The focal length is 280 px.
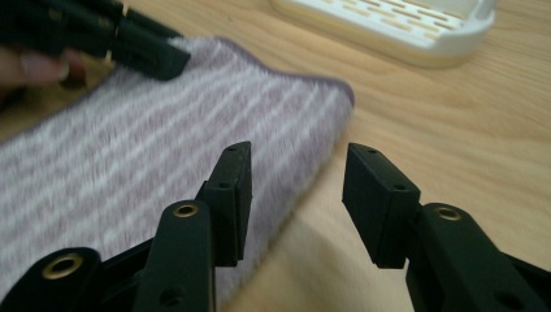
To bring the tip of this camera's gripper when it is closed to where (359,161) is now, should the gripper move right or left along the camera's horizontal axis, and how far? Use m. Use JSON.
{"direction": "right", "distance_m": 0.018}

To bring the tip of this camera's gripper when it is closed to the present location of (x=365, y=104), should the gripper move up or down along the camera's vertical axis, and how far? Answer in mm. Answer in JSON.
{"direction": "up", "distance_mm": 38}

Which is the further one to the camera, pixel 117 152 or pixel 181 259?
pixel 117 152

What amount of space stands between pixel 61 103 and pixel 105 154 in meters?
0.064

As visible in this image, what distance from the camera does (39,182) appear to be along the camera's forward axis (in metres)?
0.142

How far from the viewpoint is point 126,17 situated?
169mm

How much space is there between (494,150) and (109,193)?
0.199m

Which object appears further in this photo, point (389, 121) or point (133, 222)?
point (389, 121)

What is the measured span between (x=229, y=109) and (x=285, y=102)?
0.032 meters

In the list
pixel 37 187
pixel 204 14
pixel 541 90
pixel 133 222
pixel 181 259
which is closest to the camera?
pixel 181 259

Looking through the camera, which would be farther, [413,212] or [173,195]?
[173,195]

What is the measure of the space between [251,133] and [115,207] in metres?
0.075

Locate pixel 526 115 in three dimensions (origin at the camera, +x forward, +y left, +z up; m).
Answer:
(0.163, -0.147, 0.024)

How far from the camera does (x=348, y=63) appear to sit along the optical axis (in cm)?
19.5

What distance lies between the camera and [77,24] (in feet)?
0.477

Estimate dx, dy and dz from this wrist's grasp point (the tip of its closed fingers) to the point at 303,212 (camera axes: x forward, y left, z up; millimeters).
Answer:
(21, -5, -20)

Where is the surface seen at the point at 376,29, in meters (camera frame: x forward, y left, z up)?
(0.190, -0.069, 0.086)

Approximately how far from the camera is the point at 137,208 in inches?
5.06

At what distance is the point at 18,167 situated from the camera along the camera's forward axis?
14.8 centimetres

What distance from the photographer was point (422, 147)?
152 millimetres

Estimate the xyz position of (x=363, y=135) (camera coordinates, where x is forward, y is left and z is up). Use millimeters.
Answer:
(159, -49, 11)

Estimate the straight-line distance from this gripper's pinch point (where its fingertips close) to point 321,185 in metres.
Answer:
0.034

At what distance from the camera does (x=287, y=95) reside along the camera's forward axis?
0.540 ft

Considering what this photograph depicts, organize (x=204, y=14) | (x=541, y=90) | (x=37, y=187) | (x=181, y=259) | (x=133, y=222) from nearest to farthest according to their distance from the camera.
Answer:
1. (x=181, y=259)
2. (x=133, y=222)
3. (x=37, y=187)
4. (x=541, y=90)
5. (x=204, y=14)

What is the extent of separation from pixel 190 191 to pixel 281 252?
0.156ft

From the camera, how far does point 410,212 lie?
72 millimetres

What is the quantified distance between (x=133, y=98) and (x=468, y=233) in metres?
0.179
